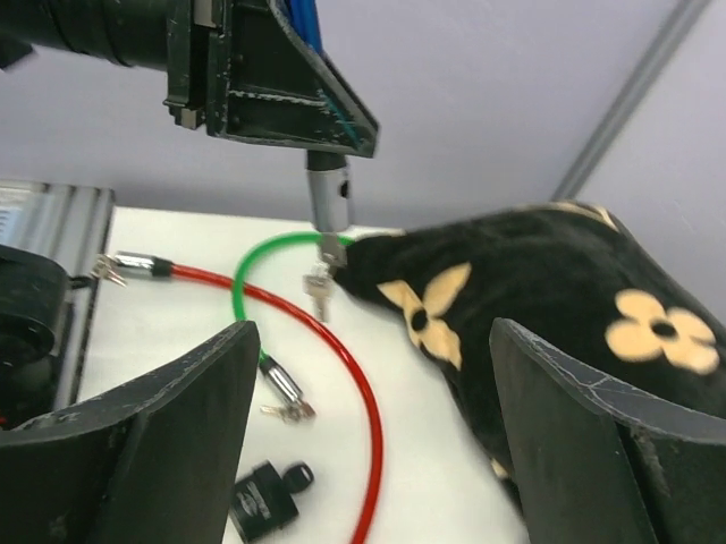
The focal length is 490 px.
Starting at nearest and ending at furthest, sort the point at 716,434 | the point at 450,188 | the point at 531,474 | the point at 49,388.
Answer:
the point at 716,434
the point at 531,474
the point at 49,388
the point at 450,188

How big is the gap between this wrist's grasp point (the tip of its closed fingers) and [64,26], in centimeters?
21.1

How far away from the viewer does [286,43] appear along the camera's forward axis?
0.239 m

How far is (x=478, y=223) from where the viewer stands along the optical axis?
0.596 m

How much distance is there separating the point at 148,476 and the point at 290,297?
555mm

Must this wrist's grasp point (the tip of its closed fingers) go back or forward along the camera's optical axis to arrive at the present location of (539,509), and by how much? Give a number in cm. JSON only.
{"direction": "back", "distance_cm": 4.4}

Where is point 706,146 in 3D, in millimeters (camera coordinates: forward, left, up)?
(639, -462, 169)

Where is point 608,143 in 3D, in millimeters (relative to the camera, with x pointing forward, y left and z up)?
(782, -401, 210)

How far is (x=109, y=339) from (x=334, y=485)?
27.7 centimetres

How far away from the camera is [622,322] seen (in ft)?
1.526

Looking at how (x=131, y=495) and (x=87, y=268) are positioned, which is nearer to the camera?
(x=131, y=495)

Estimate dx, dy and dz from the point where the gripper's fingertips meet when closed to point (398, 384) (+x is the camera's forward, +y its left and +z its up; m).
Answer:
(0.432, -0.039, -0.117)

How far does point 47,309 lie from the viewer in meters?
0.379

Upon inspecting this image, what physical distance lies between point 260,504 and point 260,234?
0.383 m

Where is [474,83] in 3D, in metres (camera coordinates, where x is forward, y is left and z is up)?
(0.684, -0.158, 0.266)

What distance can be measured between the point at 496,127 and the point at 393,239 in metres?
0.266

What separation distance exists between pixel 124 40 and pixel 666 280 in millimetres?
556

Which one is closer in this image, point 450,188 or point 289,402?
point 289,402

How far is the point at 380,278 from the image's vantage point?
0.628 meters

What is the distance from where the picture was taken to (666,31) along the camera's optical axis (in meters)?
0.675

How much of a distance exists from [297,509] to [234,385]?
0.365 m

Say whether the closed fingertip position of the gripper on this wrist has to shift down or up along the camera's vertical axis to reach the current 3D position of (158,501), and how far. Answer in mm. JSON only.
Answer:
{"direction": "down", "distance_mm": 22}

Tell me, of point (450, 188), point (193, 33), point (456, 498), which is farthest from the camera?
point (450, 188)

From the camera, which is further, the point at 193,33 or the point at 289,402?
the point at 289,402

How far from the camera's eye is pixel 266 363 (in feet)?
1.723

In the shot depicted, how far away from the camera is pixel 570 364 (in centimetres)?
10.3

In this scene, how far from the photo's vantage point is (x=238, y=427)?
5.09 inches
